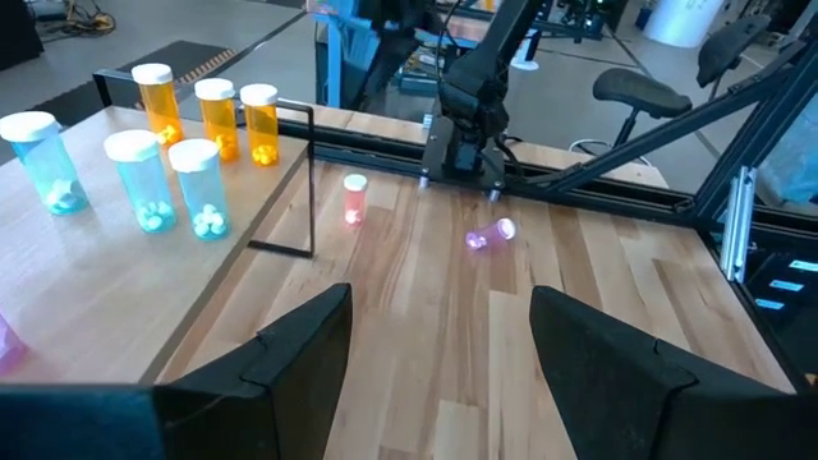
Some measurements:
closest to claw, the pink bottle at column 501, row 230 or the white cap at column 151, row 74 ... the white cap
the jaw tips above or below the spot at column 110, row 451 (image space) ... above
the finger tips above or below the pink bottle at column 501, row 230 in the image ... below
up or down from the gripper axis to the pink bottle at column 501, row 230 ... down
